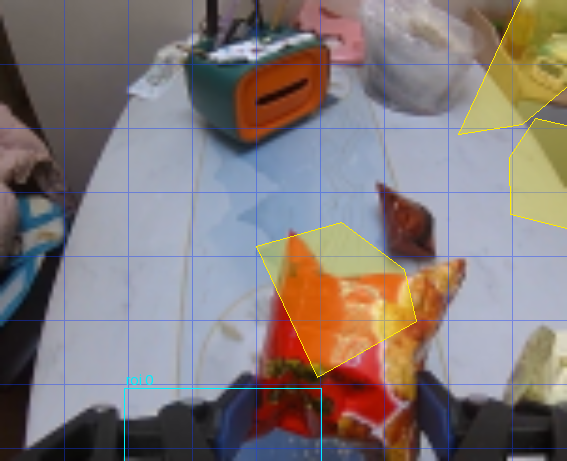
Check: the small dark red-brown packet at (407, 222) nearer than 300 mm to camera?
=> No
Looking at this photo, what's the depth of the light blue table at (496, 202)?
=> Approximately 573 mm.
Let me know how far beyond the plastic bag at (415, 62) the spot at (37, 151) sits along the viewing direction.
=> Just about 281 mm.
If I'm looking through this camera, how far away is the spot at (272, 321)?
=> Depth: 145 mm.
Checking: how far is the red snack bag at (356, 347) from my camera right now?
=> I'd estimate 126 mm.
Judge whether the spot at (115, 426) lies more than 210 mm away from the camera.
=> No
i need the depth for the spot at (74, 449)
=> 79 mm.
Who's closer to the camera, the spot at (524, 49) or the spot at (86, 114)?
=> The spot at (524, 49) is closer to the camera.
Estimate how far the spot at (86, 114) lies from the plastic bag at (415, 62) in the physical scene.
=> My estimate is 967 mm.
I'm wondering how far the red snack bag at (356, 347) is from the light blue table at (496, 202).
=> Around 543 mm.
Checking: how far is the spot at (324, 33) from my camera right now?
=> 911 mm.
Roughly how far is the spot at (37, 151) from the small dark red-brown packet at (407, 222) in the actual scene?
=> Roughly 924 mm.
